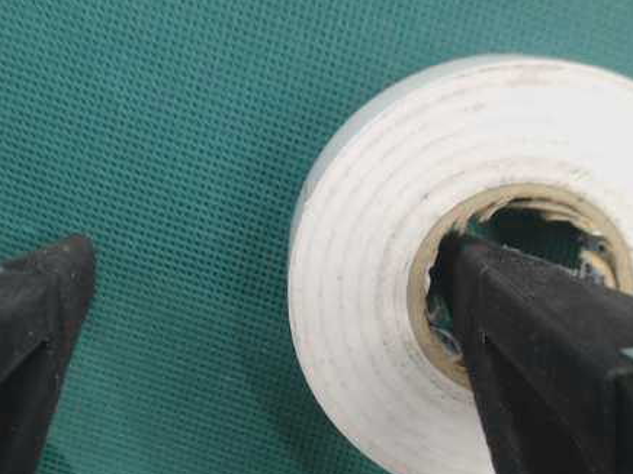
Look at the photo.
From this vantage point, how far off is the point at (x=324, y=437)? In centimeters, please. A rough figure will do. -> 18 cm.
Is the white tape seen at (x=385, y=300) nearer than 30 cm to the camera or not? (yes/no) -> Yes.
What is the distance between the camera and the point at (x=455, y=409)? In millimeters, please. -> 160 mm.
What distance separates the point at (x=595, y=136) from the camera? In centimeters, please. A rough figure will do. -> 15 cm.
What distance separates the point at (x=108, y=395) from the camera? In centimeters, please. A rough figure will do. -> 18 cm.
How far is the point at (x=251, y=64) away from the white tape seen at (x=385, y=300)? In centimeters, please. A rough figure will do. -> 5 cm.
